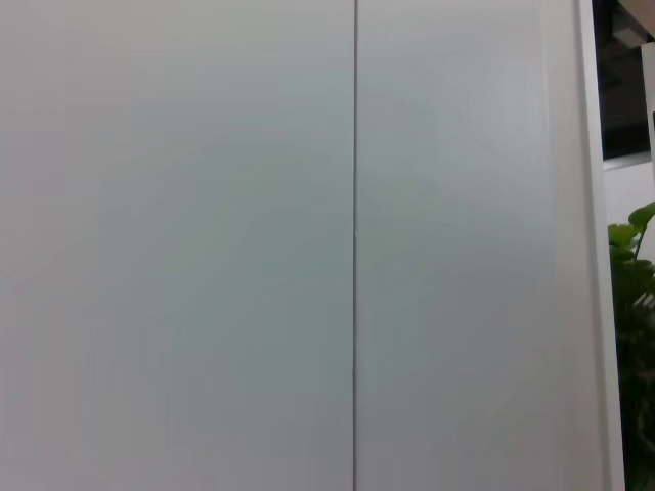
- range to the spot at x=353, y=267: 56.6 centimetres
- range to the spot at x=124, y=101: 40.2 centimetres
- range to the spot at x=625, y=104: 456.7 centimetres
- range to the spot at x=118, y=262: 39.0 centimetres
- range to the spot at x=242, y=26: 48.4 centimetres
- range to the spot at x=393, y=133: 62.5 centimetres
